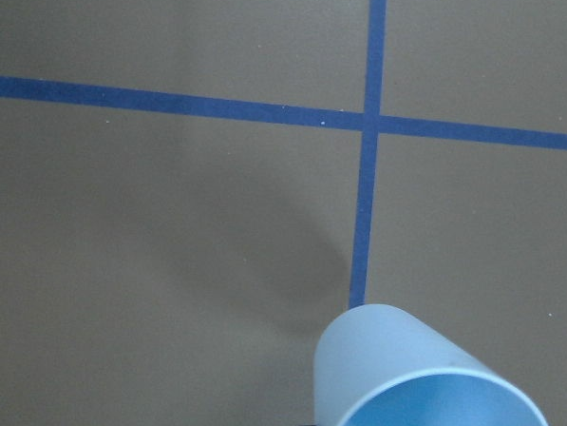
The point at (198, 363) is at a depth of 9.6 in.
From where the picture was taken, the point at (505, 155) is about 10.6 in away.
Relative to the camera, the point at (313, 315) sits at a depth of 10.0 in.
The camera depth at the point at (152, 387) is 9.4 in.
The distance of the point at (152, 387) from the point at (3, 260) is about 3.9 in.
Of the point at (3, 260) and the point at (560, 267), the camera is farther from the point at (560, 267).
The point at (299, 125) lies at roughly 9.5 in from the camera.
A string stretched from the point at (313, 315) to the point at (299, 125) would measure 4.3 in.
